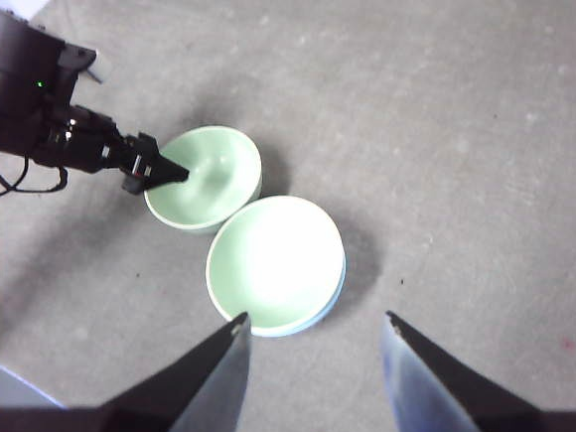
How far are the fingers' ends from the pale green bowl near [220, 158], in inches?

About 17.4 in.

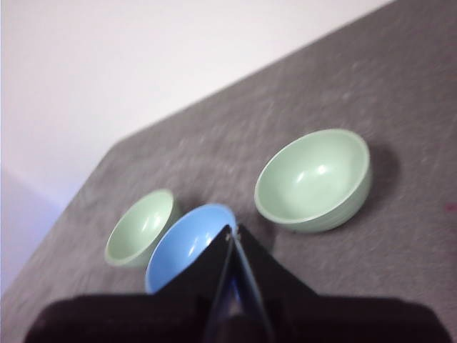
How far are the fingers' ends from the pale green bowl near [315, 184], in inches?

About 11.7 in.

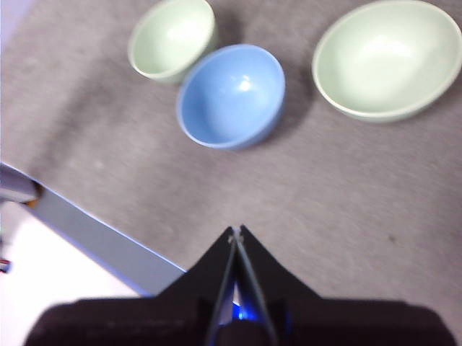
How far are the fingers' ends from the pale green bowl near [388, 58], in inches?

About 13.3 in.

